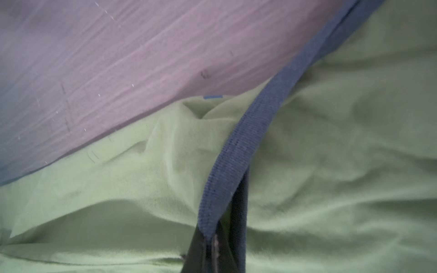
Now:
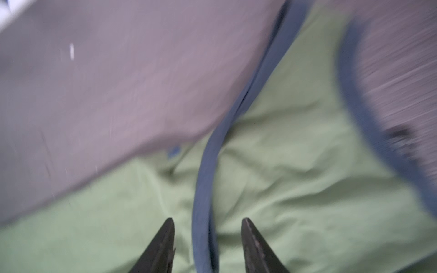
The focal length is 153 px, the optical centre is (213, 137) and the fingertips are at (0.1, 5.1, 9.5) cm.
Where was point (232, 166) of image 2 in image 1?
[300, 137]
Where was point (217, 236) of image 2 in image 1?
[256, 230]
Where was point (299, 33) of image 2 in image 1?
out of view
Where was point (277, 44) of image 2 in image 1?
out of view
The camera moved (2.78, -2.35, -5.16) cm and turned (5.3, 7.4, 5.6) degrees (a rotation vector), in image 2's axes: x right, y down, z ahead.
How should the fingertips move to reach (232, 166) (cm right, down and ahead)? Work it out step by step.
Match in image 1: (300, 137)
Lens distortion: small
With the camera's turn undone = (300, 137) rotated by (-5.3, -7.4, -5.6) degrees = (276, 144)
Disparity in x = 276 - 232 = 44 px
Pixels from centre = 276 - 213 = 63 px
Depth = (focal length × move right - pixels from centre × move ahead) / disparity = (153 × 2.78 - 63 × (-5.16)) / 44 = (425.34 - (-325.08)) / 44 = 750.42 / 44 = 17.1 cm
Right of the camera = (x - centre x) × depth / focal length = (232 - 213) × 17.1 / 153 = 2.1 cm
Down from the camera = (y - centre y) × depth / focal length = (166 - 137) × 17.1 / 153 = 3.2 cm
Offset = (right, down, depth) - fingertips = (2.1, 3.2, 17.1) - (0.1, 5.1, 9.5) = (2.0, -1.9, 7.6) cm
Between the fingers? no
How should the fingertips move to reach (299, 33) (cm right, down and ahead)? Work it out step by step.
Match in image 1: out of view, so can't triangulate
Estimated depth ≈ 16.3 cm
Right of the camera ≈ 9.2 cm
Down from the camera ≈ -10.3 cm
Offset = (right, down, depth) - fingertips = (9.2, -10.3, 16.3) - (0.1, 5.1, 9.5) = (9.1, -15.4, 6.8) cm
Between the fingers? no
